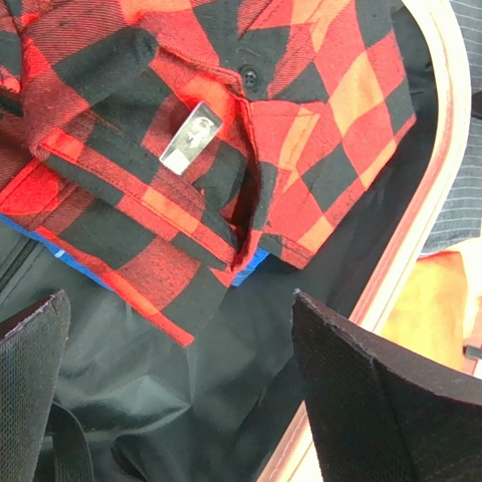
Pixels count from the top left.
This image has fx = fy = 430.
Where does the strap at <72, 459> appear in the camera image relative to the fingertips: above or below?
below
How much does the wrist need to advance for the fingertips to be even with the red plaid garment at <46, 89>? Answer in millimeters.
83 mm
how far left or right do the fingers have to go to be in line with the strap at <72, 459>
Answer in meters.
left 0.065 m
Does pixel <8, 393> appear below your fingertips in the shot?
yes
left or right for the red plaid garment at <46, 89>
left
